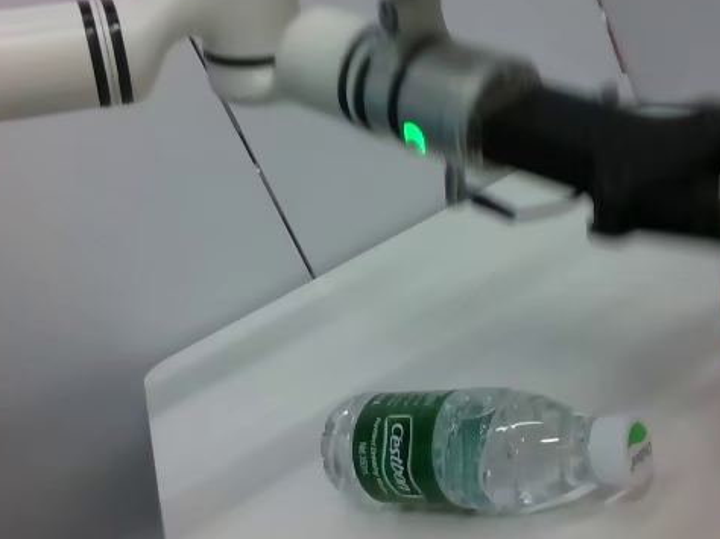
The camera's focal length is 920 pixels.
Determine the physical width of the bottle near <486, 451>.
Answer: 6.0 cm.
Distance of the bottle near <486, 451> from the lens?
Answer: 44.5 cm.
